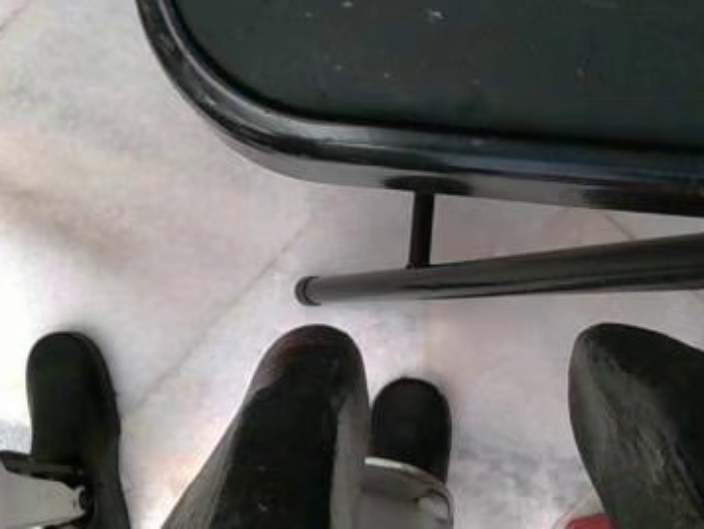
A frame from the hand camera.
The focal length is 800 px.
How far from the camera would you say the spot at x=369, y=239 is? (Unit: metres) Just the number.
0.662
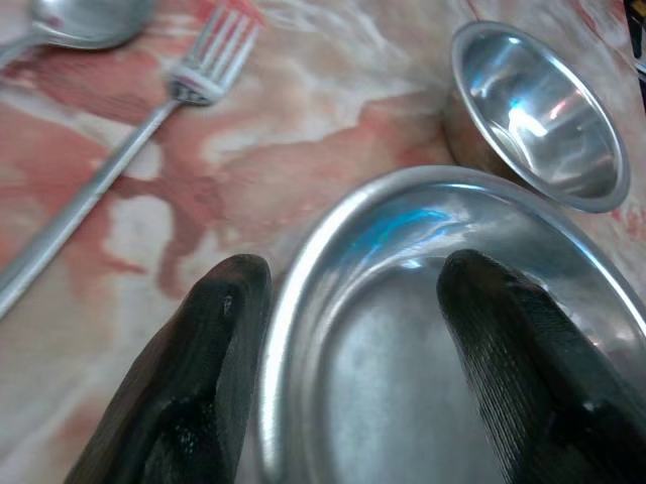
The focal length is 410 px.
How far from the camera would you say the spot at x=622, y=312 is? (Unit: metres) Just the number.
0.173
